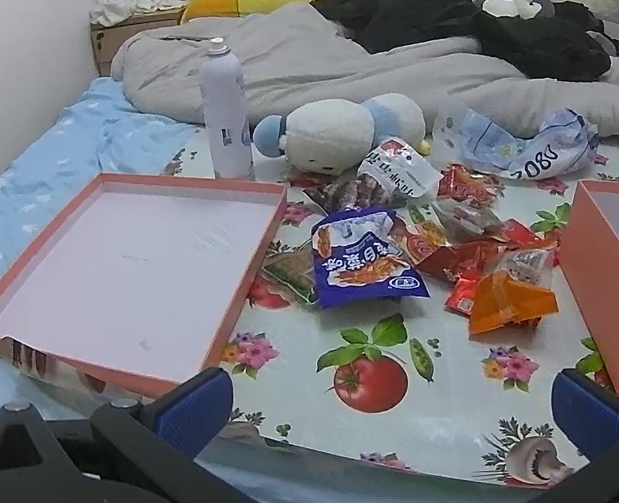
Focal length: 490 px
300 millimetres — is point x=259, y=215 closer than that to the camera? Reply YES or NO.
NO

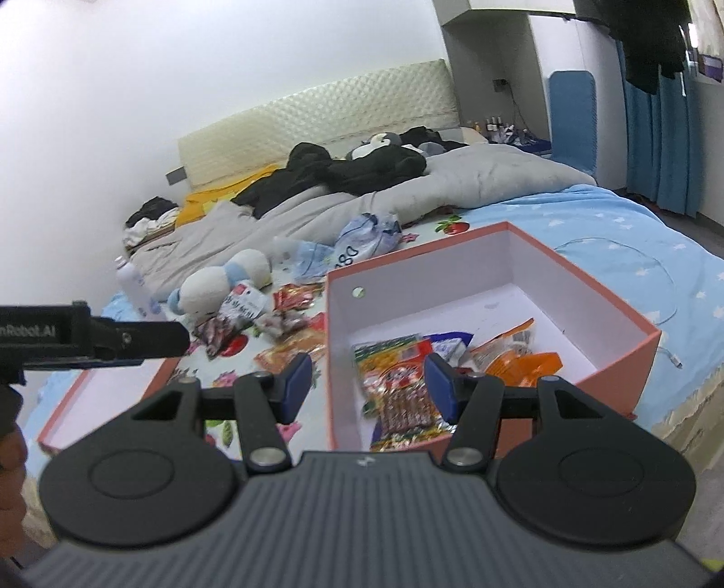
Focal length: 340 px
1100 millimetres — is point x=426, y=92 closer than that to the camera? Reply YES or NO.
NO

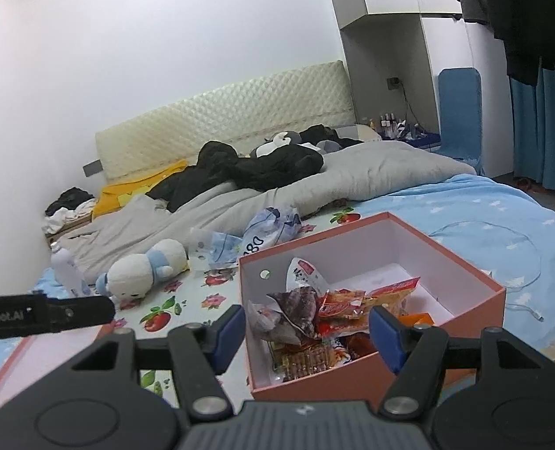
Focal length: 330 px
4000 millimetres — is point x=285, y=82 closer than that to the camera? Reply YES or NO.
YES

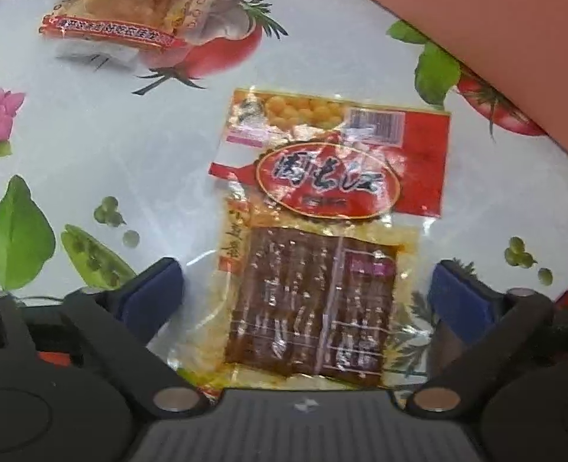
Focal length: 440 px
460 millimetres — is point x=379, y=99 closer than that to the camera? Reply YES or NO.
YES

